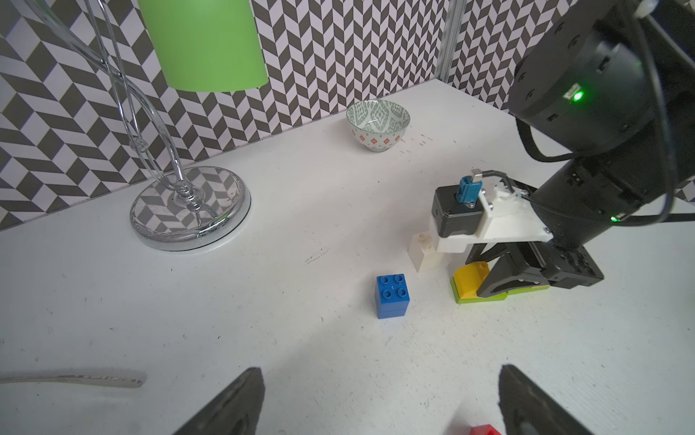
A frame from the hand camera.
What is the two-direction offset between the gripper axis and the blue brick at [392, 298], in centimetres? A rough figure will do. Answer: right: 3 cm / down: 9 cm
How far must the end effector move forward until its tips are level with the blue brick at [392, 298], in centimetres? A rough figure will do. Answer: 14 cm
